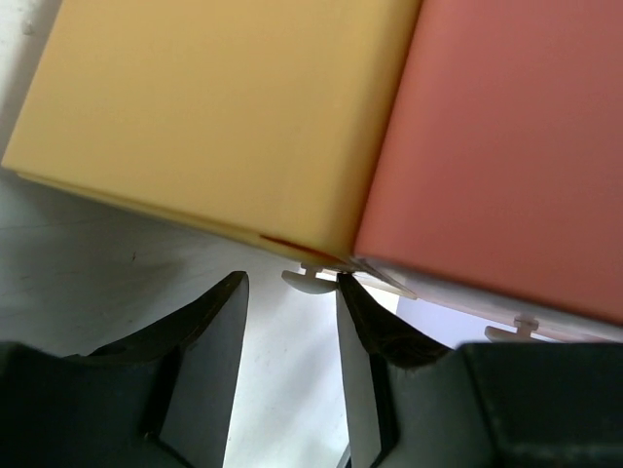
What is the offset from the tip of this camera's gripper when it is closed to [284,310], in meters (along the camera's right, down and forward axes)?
(-0.007, 0.028, 0.088)

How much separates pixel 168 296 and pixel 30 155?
7.4cm

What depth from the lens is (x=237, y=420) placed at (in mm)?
209

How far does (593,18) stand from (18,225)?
0.106m

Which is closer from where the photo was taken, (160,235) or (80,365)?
(80,365)

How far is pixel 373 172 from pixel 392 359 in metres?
0.033

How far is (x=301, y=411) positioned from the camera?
31.6 centimetres

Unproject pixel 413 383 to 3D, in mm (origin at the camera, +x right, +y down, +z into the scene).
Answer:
(13, 17, 45)

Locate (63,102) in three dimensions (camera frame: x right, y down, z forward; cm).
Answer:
(-4.4, -2.4, 6.9)

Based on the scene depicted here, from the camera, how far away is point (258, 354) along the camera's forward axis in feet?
0.706

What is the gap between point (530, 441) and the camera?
2.9cm

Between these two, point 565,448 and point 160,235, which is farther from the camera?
point 160,235

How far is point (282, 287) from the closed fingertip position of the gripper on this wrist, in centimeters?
7.8

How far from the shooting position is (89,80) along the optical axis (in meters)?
0.067

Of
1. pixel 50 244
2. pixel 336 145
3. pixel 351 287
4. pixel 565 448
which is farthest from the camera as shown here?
pixel 351 287

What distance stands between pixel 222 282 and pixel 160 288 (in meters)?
0.021

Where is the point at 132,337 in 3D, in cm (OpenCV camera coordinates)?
(-3.8, 2.2, 8.3)

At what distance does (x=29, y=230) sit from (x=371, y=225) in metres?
0.081

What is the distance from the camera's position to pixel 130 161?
0.199 ft

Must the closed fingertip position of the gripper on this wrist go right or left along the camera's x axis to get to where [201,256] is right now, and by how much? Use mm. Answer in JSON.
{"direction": "left", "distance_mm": 34}

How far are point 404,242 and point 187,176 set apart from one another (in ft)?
0.106

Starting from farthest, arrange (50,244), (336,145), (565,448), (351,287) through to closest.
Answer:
1. (351,287)
2. (50,244)
3. (336,145)
4. (565,448)

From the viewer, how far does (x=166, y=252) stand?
12.9 cm

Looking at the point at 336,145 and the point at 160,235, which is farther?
the point at 160,235

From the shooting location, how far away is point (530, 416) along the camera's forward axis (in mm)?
30

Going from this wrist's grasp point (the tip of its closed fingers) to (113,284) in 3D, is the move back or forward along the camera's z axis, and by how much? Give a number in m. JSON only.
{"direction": "back", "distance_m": 0.038}

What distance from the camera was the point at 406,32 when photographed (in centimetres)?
5.0
